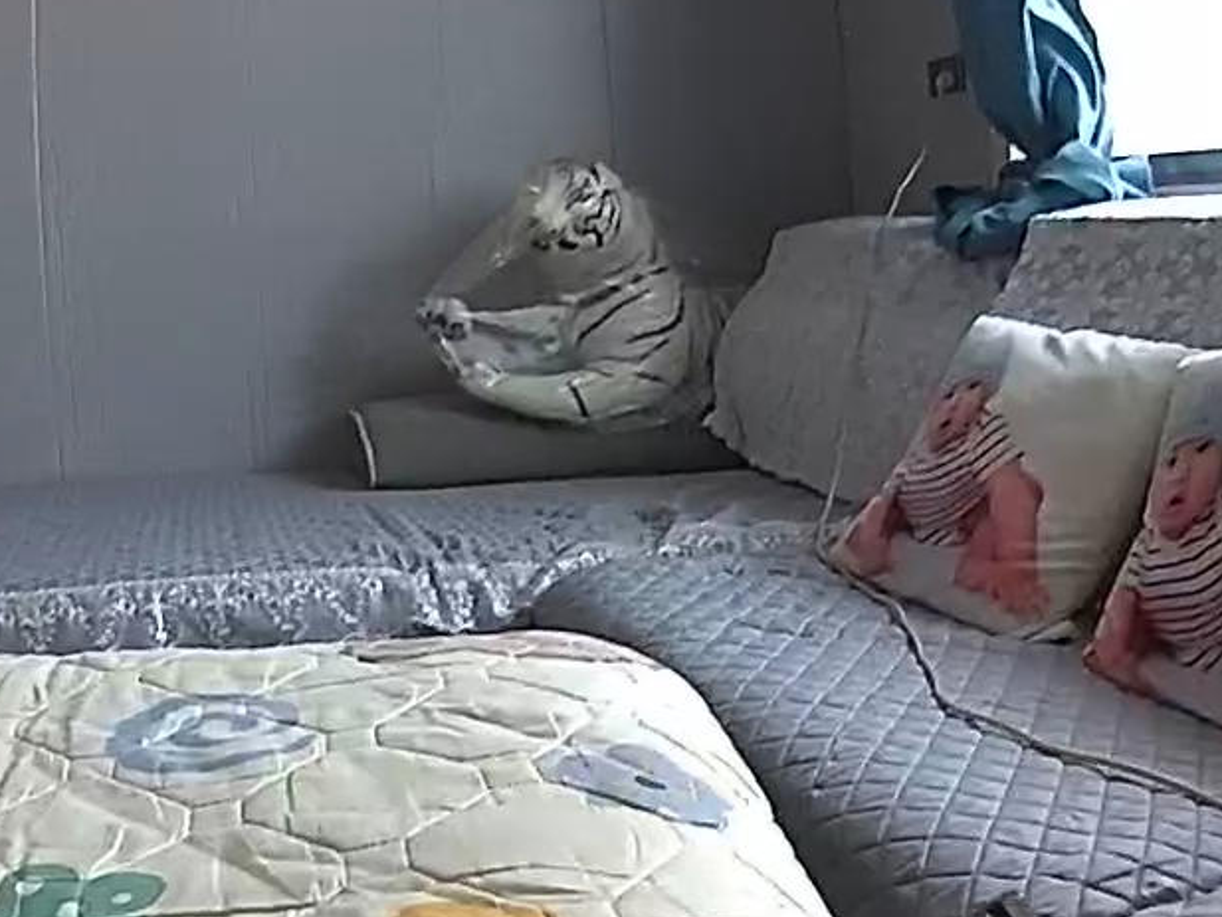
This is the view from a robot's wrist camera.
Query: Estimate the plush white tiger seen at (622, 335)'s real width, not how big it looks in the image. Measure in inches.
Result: 21.3in
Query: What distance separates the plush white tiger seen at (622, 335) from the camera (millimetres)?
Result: 2311mm
